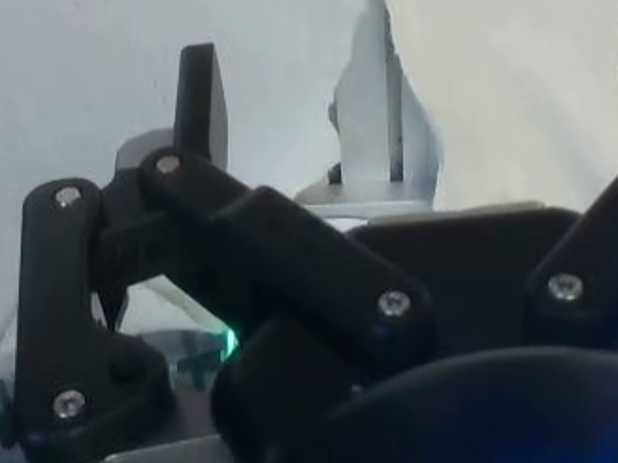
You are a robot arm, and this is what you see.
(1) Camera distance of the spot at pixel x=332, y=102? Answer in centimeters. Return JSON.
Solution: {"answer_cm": 69.5}
